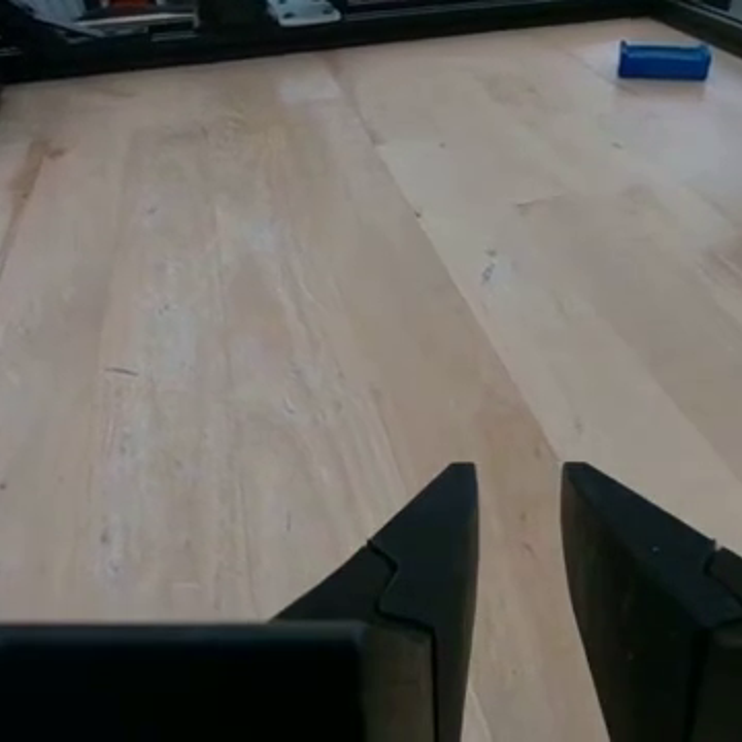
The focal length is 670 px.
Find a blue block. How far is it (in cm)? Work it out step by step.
Pixel: (662, 60)
Edge pixels: (619, 61), (710, 61)
Span in pixels = 710 - 619 = 91 px
Physical span ~ 6.1 cm
Depth = focal length * physical span / span in pixels = 670 * 6.1 / 91 = 44.9 cm
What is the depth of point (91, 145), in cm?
40.4
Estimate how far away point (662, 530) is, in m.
0.079
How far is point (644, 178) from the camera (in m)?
0.351
